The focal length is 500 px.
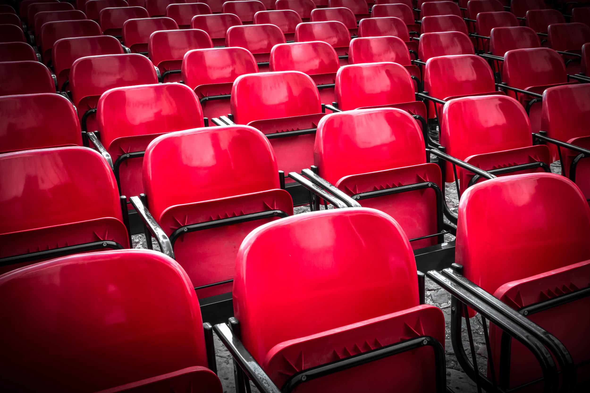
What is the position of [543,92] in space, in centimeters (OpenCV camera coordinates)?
(140, -59, 282)

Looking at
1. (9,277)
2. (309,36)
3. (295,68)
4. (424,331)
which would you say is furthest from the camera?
(309,36)

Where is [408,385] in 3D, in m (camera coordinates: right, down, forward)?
(0.28, 0.47, 1.24)

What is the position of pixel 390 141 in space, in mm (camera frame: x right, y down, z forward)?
(429, -247, 2254)

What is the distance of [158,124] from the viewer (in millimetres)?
2576

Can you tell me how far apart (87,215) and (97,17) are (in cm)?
407

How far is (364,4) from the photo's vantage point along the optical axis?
6.05 m

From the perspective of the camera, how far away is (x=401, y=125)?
2277 millimetres

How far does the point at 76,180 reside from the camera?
180 centimetres

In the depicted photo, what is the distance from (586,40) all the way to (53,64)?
4.76m

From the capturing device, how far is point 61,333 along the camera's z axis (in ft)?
3.46

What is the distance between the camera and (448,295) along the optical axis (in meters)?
2.19

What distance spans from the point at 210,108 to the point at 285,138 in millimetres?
819

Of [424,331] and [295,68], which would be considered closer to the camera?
[424,331]

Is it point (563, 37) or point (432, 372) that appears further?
point (563, 37)

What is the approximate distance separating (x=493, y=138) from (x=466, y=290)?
139cm

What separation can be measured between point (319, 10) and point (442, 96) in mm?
2286

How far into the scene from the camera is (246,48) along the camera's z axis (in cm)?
425

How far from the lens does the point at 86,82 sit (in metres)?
3.08

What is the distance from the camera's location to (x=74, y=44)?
3682 mm

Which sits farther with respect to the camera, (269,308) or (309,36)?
(309,36)

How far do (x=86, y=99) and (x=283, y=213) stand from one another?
5.73 feet

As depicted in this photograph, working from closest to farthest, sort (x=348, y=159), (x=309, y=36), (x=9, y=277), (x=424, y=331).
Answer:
(x=9, y=277) → (x=424, y=331) → (x=348, y=159) → (x=309, y=36)
